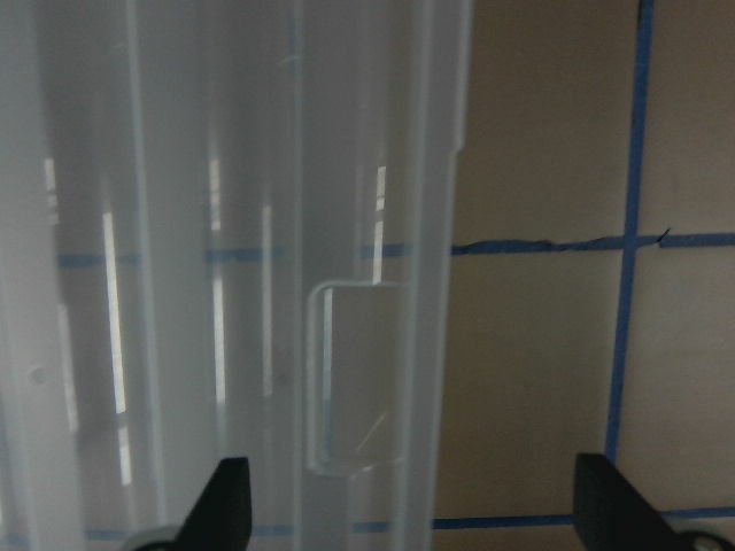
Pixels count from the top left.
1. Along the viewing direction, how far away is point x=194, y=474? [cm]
Looks like 42.0 centimetres.
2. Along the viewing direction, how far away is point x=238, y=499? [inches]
I'd estimate 5.2 inches.
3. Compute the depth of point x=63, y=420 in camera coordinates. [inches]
It's roughly 15.9 inches from the lens.
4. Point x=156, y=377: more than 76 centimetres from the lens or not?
no
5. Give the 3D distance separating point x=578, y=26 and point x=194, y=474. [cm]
It's about 43.3 centimetres.
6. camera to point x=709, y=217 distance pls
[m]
About 0.389 metres from the camera.
